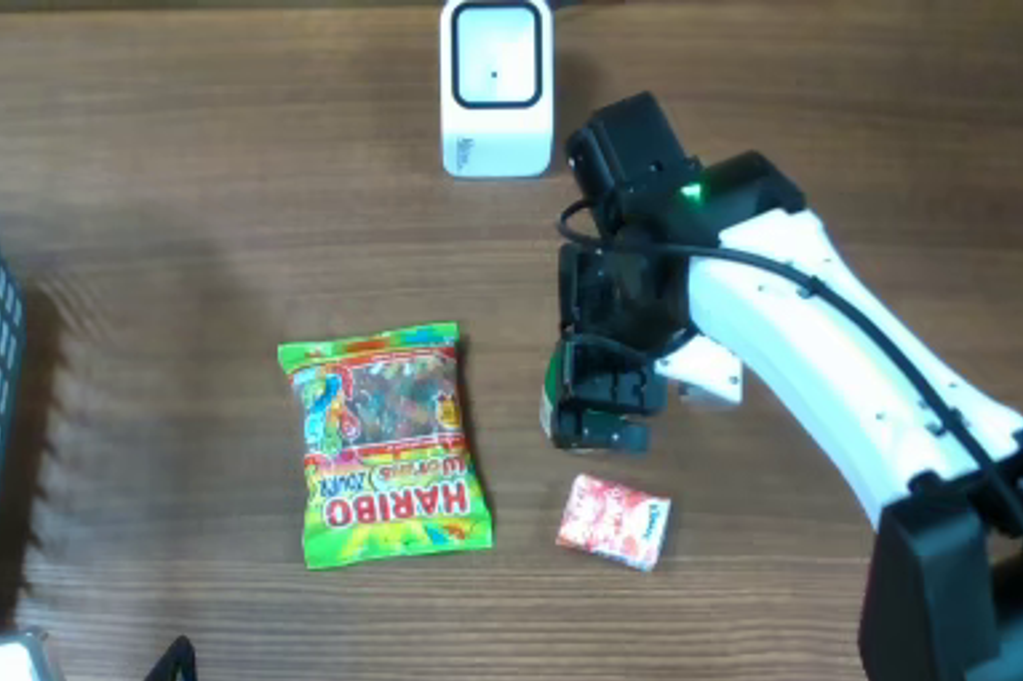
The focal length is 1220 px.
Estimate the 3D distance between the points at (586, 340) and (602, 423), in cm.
5.5
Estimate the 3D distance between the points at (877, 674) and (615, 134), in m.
0.325
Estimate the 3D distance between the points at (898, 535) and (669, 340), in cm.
29.0
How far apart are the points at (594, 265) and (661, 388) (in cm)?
9.1
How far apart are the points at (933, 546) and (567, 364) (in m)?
0.348
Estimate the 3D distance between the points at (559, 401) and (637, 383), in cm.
5.1
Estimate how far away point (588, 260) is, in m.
0.790
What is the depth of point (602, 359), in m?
0.767
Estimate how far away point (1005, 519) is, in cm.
51.4
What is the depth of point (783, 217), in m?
0.586
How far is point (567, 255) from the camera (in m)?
0.818
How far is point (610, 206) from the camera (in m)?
0.696
